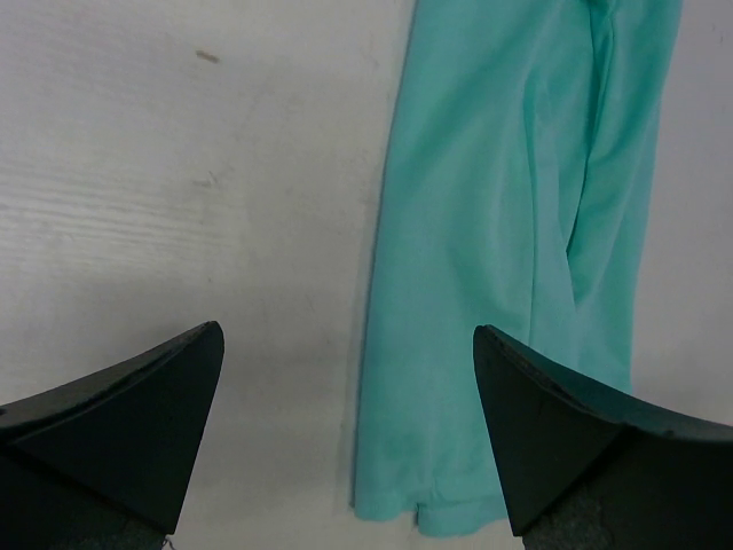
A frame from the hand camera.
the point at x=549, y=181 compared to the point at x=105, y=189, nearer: point at x=105, y=189
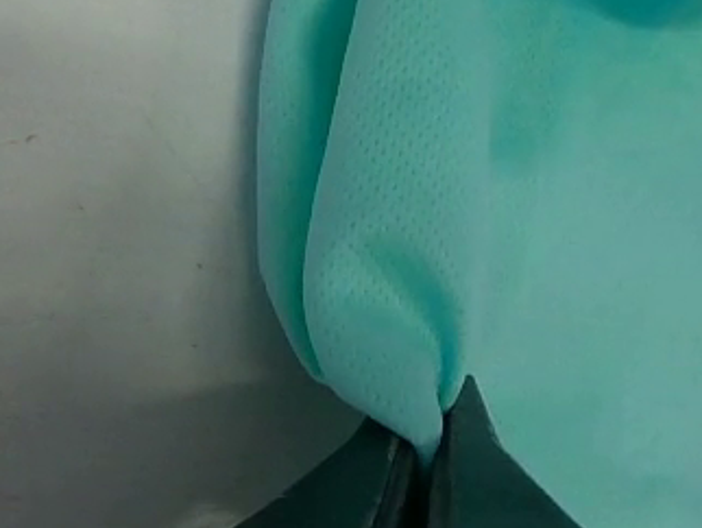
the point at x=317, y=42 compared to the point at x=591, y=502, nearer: point at x=317, y=42
